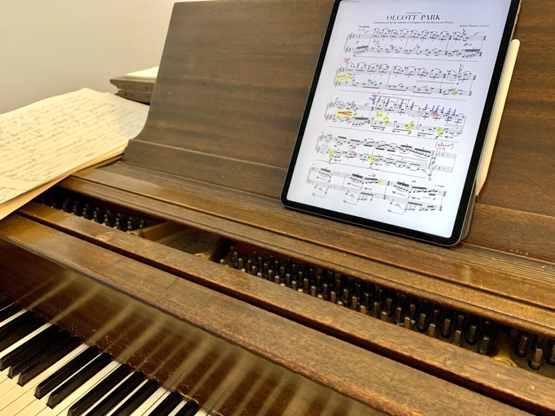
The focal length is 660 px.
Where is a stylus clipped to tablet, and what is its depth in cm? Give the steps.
Position in the image: (497, 114)
Edge pixels: (476, 195), (516, 39)
Apparent size = sqrt((516 - 476)^2 + (195 - 39)^2) = 161 px
Actual size: about 15.2 cm
Depth = focal length * actual size / apparent size = 660 * 15.2 / 161 = 62.3 cm
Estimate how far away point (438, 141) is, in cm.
63.5
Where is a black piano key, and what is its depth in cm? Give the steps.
Position in the image: (77, 379)
Edge pixels: (46, 404), (108, 355)
Apparent size = sqrt((108 - 46)^2 + (404 - 355)^2) = 79 px
Actual size: about 7.9 cm
Depth = focal length * actual size / apparent size = 660 * 7.9 / 79 = 66.0 cm
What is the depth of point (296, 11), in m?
0.758
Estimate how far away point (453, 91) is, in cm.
63.6
